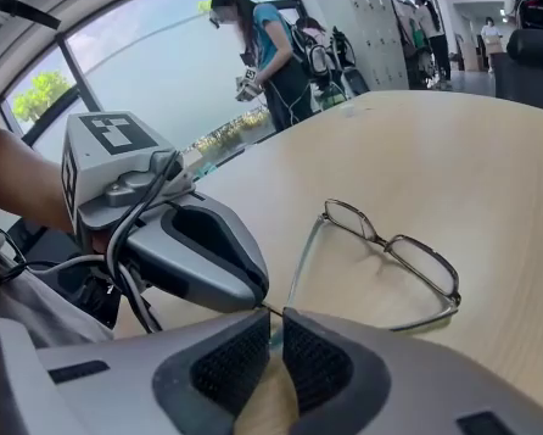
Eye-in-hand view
From the viewpoint of this photo, point column 231, row 77 is 175.6 centimeters away.
Seen from the camera, point column 313, row 219 lies at a depth of 21.2 centimeters.
Of the two, point column 334, row 265 and point column 183, row 255, the one nearest the camera is point column 183, row 255.
Point column 414, row 226 is at a depth of 14.9 centimeters.
The straight-line distance between point column 183, row 255 and point column 334, row 265 is 12.1 centimeters.
Seen from the camera, point column 348, row 251 lies at a depth of 15.7 centimeters.
